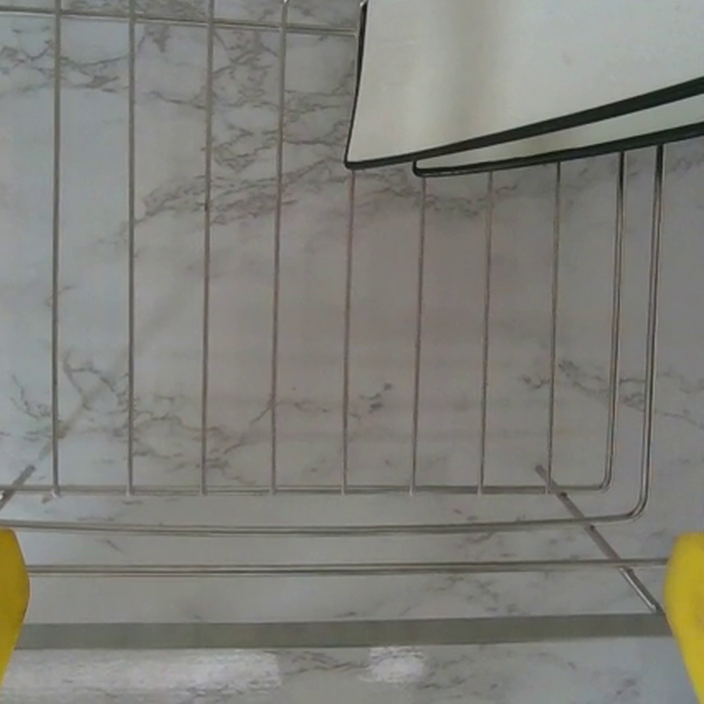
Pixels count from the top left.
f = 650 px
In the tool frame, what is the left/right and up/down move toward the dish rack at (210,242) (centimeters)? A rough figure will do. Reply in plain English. The alignment correction needed for the dish rack at (210,242) in the tool frame is 6 cm left and 2 cm down.
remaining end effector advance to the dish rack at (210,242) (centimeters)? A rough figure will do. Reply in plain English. Estimated 21 cm.
